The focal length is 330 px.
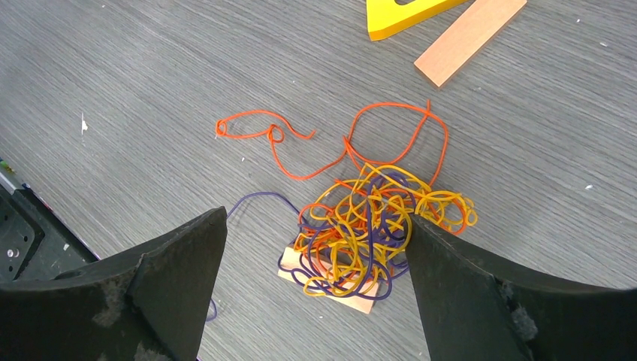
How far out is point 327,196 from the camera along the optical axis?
25.7 centimetres

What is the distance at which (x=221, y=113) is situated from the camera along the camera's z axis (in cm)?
29.0

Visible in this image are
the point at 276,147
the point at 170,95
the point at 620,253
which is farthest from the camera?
the point at 170,95

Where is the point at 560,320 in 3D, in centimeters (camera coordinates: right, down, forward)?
(4.0, 2.3, 5.4)

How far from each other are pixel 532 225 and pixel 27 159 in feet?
1.649

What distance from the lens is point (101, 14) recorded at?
340mm

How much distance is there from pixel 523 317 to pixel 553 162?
0.622 ft

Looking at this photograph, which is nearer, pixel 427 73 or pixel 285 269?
pixel 427 73

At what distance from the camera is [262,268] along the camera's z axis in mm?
272

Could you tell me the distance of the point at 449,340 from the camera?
0.098 metres

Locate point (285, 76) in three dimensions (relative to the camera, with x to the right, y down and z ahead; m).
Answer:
(-0.029, -0.088, 0.272)

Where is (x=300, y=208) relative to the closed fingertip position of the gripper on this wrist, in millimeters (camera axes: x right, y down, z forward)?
(-13, 5, 114)

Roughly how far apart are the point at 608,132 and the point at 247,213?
0.261 m

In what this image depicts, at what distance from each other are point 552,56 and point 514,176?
83mm

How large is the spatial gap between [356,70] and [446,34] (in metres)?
0.068

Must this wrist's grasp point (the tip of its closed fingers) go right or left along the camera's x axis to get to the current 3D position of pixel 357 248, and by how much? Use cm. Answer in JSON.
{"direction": "right", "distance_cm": 2.9}

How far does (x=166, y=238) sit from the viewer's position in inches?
4.14

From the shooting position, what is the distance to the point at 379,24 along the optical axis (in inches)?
9.18

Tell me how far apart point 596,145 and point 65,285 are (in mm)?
268

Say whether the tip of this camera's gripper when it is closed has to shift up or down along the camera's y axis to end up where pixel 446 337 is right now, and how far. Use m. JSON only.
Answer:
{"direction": "down", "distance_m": 0.031}

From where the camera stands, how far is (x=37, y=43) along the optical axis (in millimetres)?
369

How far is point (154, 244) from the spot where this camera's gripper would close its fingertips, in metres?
0.069

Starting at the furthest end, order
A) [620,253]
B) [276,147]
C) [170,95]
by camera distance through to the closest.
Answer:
[170,95] > [276,147] > [620,253]

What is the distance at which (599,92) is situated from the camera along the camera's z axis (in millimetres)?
204

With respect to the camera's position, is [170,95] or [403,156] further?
[170,95]

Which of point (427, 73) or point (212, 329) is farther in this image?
point (212, 329)

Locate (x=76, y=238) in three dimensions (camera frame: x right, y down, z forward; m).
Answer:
(-0.259, 0.060, 0.342)
